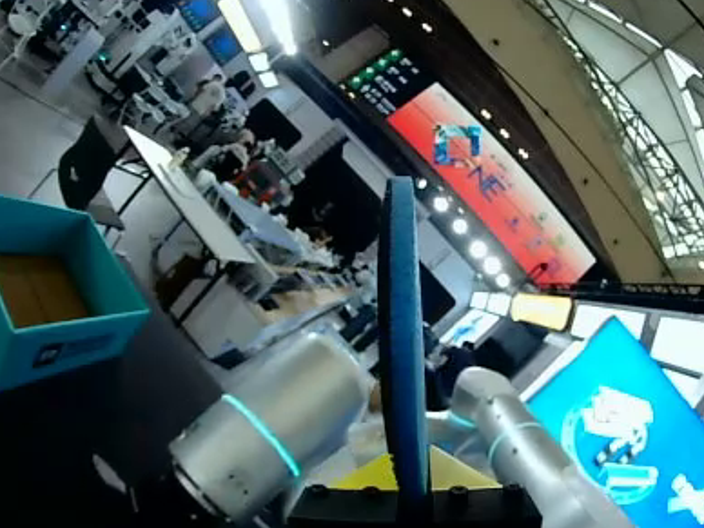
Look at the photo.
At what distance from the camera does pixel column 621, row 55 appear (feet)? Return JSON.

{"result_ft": 13.0}

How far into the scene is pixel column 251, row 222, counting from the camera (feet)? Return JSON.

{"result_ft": 10.5}

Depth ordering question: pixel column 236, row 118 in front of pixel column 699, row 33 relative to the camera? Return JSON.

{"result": false}

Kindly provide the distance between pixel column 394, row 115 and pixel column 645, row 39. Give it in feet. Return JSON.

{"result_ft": 13.9}

